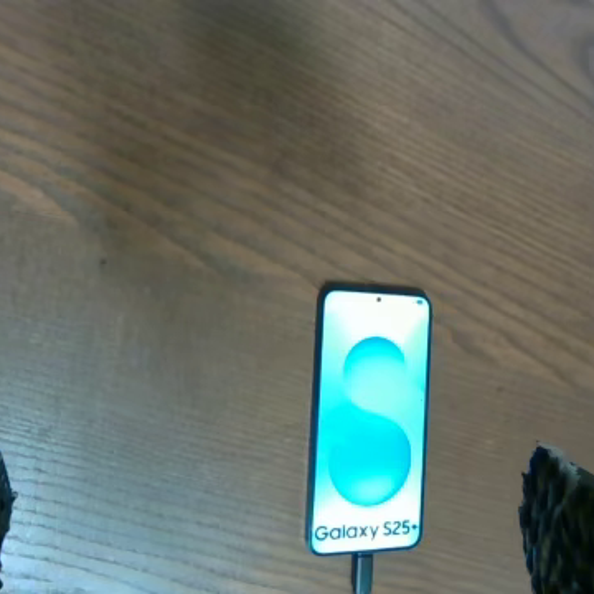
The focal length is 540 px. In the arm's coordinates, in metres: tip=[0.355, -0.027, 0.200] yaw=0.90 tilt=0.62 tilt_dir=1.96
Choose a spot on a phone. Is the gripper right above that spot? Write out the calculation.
Phone: at (373, 315)
Going straight down, the gripper lands at: (146, 386)
Gap right in the picture: about 0.131 m
Gap up in the picture: about 0.040 m
Picture right, in the arm's axes = (cos(yaw), sin(yaw)) = (cos(0.90), sin(0.90)) = (0.622, 0.783)
Picture up, in the arm's axes = (-sin(yaw), cos(yaw)) = (-0.783, 0.622)
Move = gap right * picture right + gap up * picture up = 0.131 * (0.622, 0.783) + 0.040 * (-0.783, 0.622) = (0.050, 0.127) m
New position = tip + move = (0.355, -0.027) + (0.050, 0.127) = (0.405, 0.100) m
Length of the move = sqrt(0.050^2 + 0.127^2) = 0.136 m
Lined up (within 0.02 m)? 0.136 >= 0.02, so no
